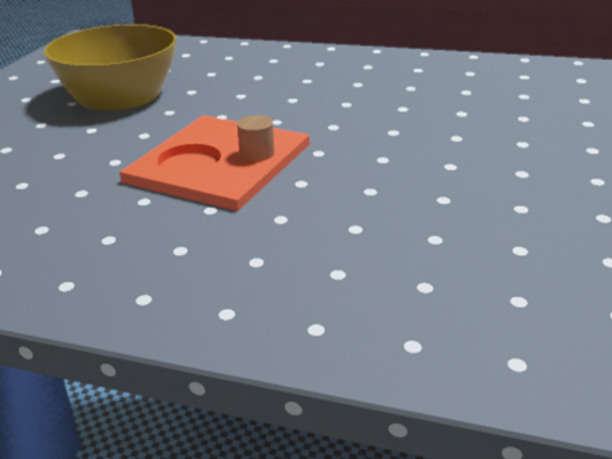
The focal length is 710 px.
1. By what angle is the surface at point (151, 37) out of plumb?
roughly 15 degrees
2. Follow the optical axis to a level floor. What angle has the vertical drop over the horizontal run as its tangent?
roughly 33 degrees
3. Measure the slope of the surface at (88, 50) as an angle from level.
roughly 69 degrees
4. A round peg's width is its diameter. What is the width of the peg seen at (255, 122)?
roughly 1.2 inches
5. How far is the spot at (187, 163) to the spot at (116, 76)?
roughly 5.3 inches
